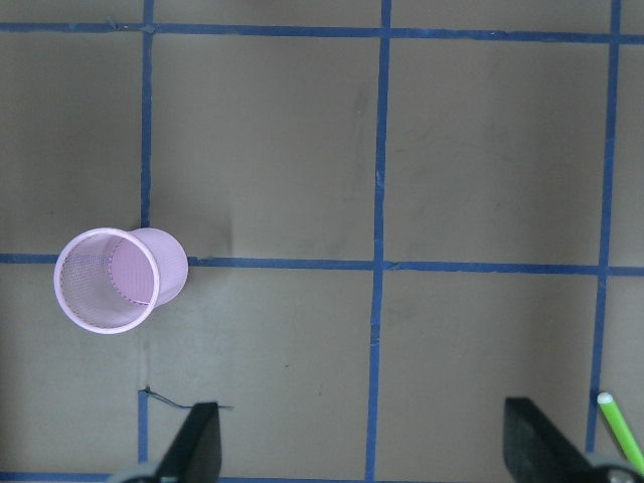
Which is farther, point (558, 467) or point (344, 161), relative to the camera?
point (344, 161)

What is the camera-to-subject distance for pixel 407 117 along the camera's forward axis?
0.48 m

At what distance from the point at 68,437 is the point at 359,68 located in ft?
1.64

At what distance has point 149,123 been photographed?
484 mm

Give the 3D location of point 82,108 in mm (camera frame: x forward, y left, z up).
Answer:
(483, 250, 138)

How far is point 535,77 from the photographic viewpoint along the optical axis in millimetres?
482

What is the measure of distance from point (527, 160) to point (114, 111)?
432mm

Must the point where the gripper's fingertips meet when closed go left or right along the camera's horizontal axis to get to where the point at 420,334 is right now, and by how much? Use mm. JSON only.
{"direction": "right", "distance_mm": 90}

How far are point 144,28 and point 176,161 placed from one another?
0.14 m

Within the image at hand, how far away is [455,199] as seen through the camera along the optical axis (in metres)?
0.49

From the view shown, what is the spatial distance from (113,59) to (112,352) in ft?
1.00

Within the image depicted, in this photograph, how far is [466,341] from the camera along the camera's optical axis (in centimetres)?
49.8

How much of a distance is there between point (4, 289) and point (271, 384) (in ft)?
0.98

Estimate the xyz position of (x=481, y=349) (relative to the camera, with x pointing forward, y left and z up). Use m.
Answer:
(0.499, -0.168, -0.115)

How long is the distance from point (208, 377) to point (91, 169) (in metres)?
0.25

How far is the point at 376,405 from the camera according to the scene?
502 millimetres

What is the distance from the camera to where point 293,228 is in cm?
49.1

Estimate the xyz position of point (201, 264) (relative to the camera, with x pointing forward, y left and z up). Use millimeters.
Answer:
(493, 129, -24)

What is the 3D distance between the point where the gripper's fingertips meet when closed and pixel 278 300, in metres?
0.34

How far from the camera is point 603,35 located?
479mm

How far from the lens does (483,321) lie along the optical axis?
49.7 centimetres

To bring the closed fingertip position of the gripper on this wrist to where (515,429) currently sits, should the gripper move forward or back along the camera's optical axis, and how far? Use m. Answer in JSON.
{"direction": "back", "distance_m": 0.025}

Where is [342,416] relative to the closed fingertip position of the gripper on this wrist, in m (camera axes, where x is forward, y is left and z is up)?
(0.343, -0.008, -0.130)

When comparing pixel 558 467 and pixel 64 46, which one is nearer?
pixel 558 467
